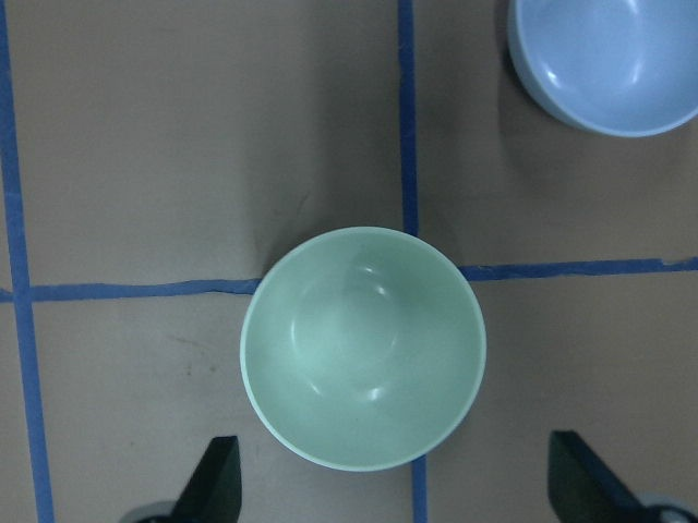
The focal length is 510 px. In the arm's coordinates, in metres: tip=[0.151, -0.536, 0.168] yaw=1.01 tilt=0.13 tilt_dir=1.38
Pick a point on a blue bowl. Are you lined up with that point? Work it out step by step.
Blue bowl: at (609, 65)
Where the gripper would land: (342, 337)
Error right in the picture: about 0.177 m
Error up in the picture: about 0.170 m
Picture right, in the arm's axes = (cos(yaw), sin(yaw)) = (cos(1.01), sin(1.01)) = (0.532, 0.847)
Picture up, in the arm's axes = (-sin(yaw), cos(yaw)) = (-0.847, 0.532)
Move = error right * picture right + error up * picture up = 0.177 * (0.532, 0.847) + 0.170 * (-0.847, 0.532) = (-0.050, 0.240) m
New position = tip + move = (0.151, -0.536) + (-0.050, 0.240) = (0.101, -0.296) m
Distance to move = sqrt((-0.050)^2 + 0.240^2) = 0.245 m
Lined up (within 0.02 m)? 0.245 >= 0.02, so no
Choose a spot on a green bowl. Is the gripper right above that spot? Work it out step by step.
Green bowl: at (362, 343)
Where the gripper would land: (342, 337)
Error right in the picture: about 0.012 m
Error up in the picture: about -0.004 m
Picture right, in the arm's axes = (cos(yaw), sin(yaw)) = (cos(1.01), sin(1.01)) = (0.532, 0.847)
Picture up, in the arm's axes = (-sin(yaw), cos(yaw)) = (-0.847, 0.532)
Move = error right * picture right + error up * picture up = 0.012 * (0.532, 0.847) + (-0.004) * (-0.847, 0.532) = (0.010, 0.008) m
New position = tip + move = (0.151, -0.536) + (0.010, 0.008) = (0.161, -0.528) m
Distance to move = sqrt(0.010^2 + 0.008^2) = 0.013 m
Lined up (within 0.02 m)? 0.013 < 0.02, so yes
